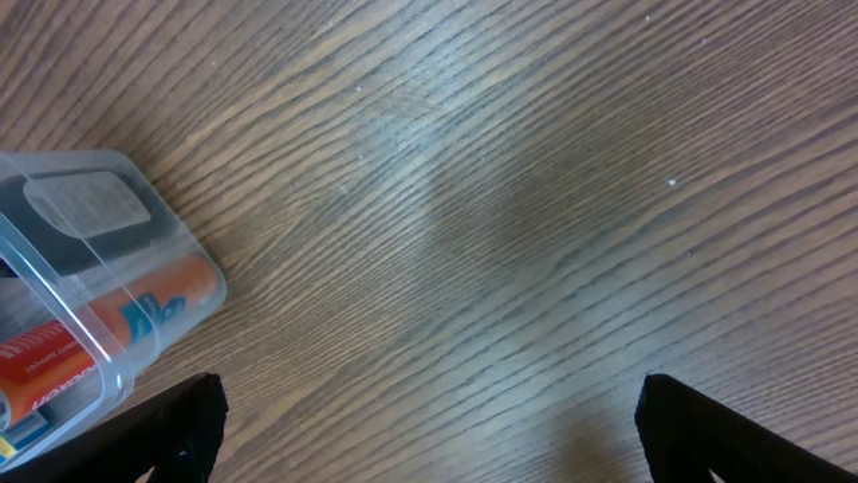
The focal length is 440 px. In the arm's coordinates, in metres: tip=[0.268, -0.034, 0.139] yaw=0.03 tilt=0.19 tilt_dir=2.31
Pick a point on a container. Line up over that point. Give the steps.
Container: at (111, 279)
Spot straight below the gripper: (460, 227)
Error right in the image ≈ -0.158 m
Error up in the image ≈ -0.014 m
Image right, in the arm's axes = (cos(yaw), sin(yaw)) = (cos(0.03), sin(0.03)) = (1.000, 0.030)
Image up, in the arm's axes = (-sin(yaw), cos(yaw)) = (-0.030, 1.000)
Move = error right × image right + error up × image up = -0.158 × (1.000, 0.030) + (-0.014) × (-0.030, 1.000) = (-0.158, -0.019) m
Goal = tip + move = (0.268, -0.034) + (-0.158, -0.019) = (0.110, -0.053) m
Distance to move = √((-0.158)² + (-0.019)²) = 0.159 m
Lined up to begin with (within 0.02 m)? 0.159 ≥ 0.02, so no
